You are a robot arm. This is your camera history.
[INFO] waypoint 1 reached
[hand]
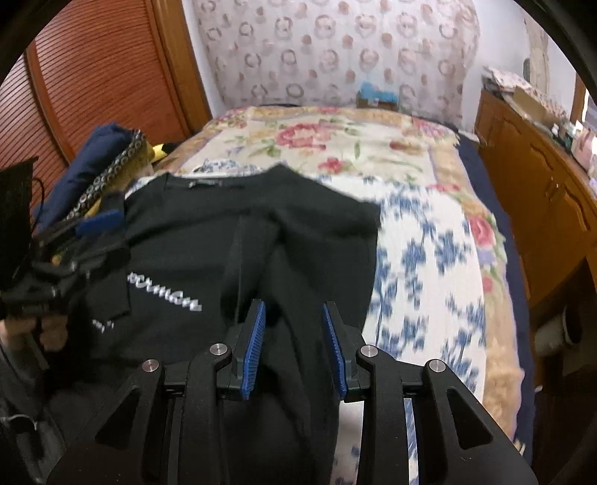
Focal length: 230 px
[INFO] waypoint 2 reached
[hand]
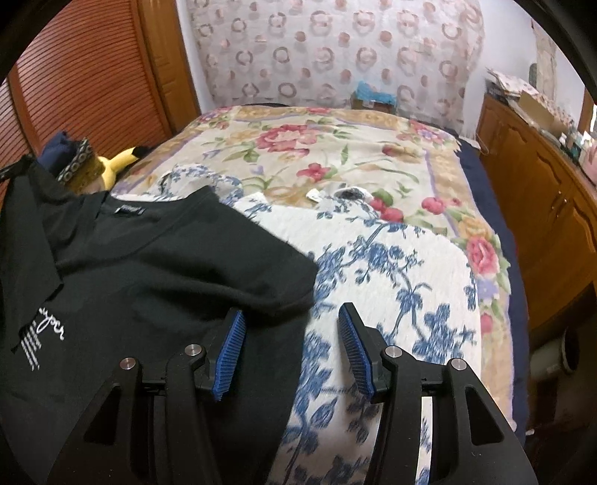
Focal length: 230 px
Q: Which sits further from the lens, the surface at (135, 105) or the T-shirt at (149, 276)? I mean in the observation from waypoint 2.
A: The surface at (135, 105)
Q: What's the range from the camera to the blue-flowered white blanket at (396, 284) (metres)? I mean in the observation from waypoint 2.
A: 0.137 m
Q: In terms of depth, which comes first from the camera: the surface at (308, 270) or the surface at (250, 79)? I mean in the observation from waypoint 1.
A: The surface at (308, 270)
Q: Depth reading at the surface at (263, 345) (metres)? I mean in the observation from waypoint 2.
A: 0.111 m
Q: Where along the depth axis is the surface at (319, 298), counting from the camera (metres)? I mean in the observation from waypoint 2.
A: 0.139 m
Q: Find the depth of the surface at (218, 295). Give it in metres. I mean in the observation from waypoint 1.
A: 0.186 m
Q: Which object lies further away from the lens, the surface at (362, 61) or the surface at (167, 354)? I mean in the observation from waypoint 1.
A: The surface at (362, 61)
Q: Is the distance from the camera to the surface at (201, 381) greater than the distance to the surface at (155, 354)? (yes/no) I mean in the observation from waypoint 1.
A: No
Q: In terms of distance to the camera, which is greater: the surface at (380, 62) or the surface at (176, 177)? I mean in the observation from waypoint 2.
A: The surface at (380, 62)
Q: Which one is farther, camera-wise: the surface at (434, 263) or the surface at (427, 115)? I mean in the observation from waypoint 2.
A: The surface at (427, 115)
